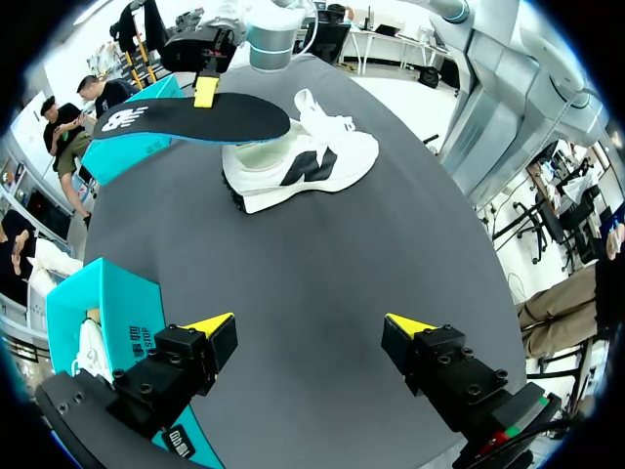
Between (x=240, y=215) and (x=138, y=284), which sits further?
(x=240, y=215)

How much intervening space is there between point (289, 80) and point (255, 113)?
567 millimetres

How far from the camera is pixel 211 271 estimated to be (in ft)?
0.989

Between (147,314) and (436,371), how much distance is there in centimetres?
34.5

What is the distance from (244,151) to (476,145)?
71.8cm

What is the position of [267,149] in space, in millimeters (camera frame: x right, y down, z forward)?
(-71, -147, 308)

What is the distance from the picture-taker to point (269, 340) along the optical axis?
0.858 feet

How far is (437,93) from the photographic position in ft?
7.493

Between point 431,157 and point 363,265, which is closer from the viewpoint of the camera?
point 363,265

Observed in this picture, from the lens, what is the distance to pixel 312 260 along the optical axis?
312mm

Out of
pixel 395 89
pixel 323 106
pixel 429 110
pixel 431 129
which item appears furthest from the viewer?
pixel 395 89

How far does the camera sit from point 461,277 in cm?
29.9

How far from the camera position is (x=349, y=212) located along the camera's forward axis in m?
0.348

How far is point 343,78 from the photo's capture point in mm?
603

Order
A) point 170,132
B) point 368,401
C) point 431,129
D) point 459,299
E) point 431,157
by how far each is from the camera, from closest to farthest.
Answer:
1. point 170,132
2. point 368,401
3. point 459,299
4. point 431,157
5. point 431,129

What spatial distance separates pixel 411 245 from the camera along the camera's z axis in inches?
12.74

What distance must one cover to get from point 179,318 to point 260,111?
327mm

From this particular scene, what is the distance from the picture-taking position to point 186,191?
36.9cm

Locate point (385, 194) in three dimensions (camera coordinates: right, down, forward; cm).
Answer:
(14.1, -8.4, 36.6)

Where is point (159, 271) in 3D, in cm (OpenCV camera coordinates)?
(-27.3, 5.7, 29.7)

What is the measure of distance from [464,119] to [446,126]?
1.970 metres

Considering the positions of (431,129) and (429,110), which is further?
(429,110)

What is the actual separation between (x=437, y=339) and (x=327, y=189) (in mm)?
319
